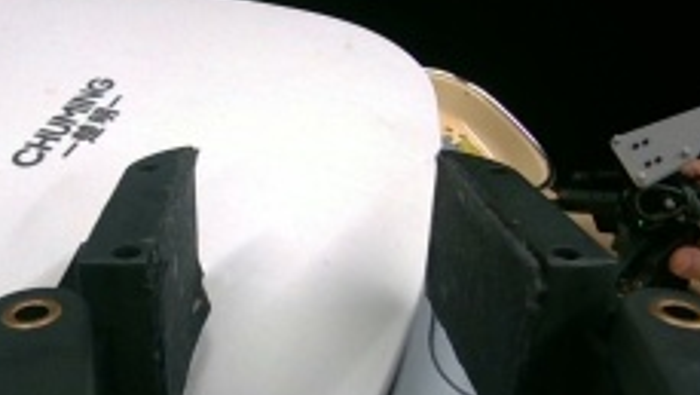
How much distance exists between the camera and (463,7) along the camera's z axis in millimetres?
1137

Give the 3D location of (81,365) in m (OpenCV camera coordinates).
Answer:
(-0.027, 0.017, 0.062)

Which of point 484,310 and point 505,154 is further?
point 505,154

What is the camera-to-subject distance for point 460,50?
1.164 meters

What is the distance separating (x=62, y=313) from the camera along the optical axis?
7.0 cm

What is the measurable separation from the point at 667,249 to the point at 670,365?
50.0cm

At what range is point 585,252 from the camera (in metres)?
0.084

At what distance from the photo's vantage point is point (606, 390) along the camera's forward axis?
0.267ft

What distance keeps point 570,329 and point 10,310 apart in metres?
0.066

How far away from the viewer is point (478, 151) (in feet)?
1.615

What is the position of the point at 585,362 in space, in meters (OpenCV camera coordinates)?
(0.029, 0.021, 0.086)

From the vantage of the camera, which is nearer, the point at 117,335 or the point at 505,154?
the point at 117,335

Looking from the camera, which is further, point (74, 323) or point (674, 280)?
point (674, 280)

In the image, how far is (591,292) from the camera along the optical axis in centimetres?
8.2

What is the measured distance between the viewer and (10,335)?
6.6 centimetres

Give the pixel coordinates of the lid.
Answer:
[1,209]

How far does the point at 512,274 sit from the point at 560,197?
522 millimetres
